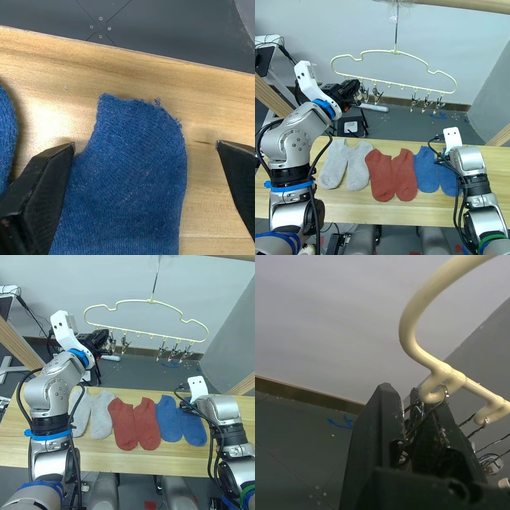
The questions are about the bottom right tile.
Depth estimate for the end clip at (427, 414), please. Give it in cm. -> 7.6 cm
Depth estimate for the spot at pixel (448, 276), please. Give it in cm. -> 7.4 cm
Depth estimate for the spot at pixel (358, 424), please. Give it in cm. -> 7.8 cm
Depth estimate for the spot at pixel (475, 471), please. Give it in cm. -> 6.1 cm
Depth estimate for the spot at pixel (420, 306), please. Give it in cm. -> 7.7 cm
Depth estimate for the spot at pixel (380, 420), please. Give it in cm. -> 6.9 cm
